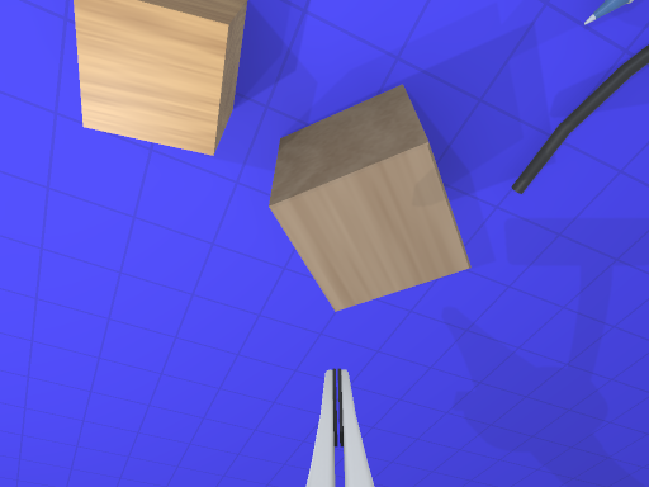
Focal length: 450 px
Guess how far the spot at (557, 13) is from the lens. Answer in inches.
7.1 inches
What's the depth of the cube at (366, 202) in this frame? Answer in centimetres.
16.3 centimetres
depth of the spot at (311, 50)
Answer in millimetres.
188 millimetres
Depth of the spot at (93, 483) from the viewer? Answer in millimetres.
423 millimetres
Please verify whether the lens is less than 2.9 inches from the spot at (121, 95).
nope
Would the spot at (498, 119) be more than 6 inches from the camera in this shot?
yep
